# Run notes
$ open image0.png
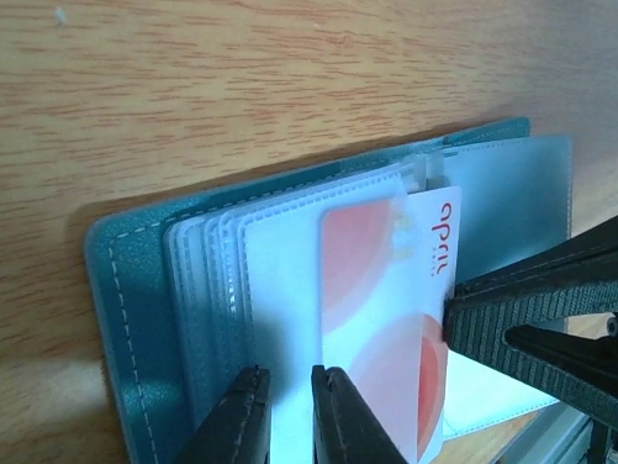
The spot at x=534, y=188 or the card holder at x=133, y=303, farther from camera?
I think the spot at x=534, y=188.
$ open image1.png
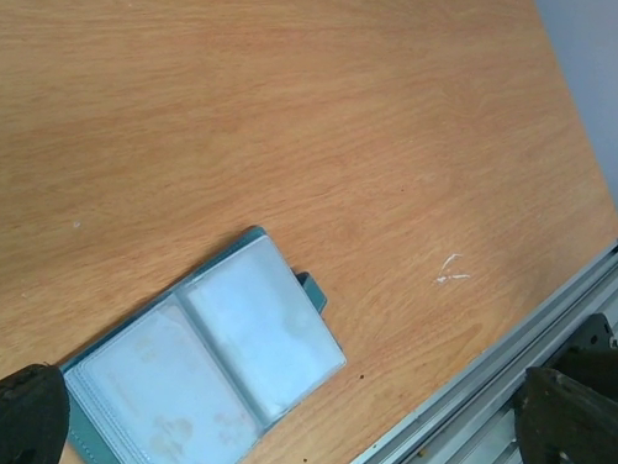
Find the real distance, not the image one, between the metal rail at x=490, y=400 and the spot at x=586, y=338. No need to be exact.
roughly 17 cm
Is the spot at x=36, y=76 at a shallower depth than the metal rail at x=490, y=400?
yep
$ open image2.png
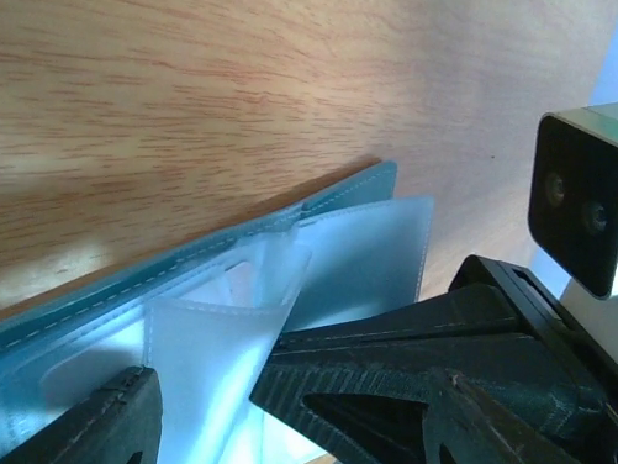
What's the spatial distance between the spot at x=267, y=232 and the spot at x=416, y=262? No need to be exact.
Estimated: 8 cm.
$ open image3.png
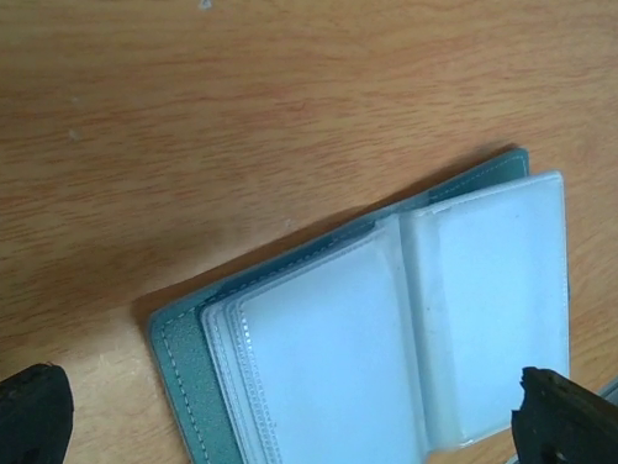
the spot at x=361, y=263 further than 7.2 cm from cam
yep
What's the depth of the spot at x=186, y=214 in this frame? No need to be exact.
12 cm from the camera.
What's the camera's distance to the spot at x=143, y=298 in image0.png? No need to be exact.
It's 8 cm away.
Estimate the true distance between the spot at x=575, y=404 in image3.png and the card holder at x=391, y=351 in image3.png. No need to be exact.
About 8 cm.
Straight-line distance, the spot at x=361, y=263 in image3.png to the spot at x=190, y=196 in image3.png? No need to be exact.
Best guess: 5 cm.
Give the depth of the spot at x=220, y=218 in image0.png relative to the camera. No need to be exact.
That's 8 cm.
